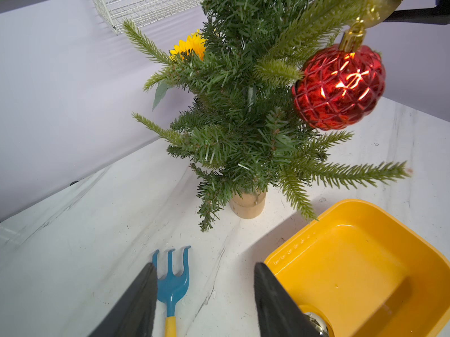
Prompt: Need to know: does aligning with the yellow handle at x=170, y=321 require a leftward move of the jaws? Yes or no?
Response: yes

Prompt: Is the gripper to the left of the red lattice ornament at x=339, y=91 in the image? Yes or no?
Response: yes

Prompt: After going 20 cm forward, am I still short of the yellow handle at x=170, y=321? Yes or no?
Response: no

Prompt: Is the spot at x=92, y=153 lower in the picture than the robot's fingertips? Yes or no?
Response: no

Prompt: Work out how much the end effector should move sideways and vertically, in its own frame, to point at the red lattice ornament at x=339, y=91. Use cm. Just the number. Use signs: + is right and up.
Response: (8.3, 7.3)

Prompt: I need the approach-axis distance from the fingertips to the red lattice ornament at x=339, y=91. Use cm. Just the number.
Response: 6.5

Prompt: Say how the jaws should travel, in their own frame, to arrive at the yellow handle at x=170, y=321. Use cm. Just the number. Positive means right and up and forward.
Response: (-6.0, -25.3, 10.1)

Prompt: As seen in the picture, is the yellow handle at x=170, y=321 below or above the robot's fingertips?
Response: below

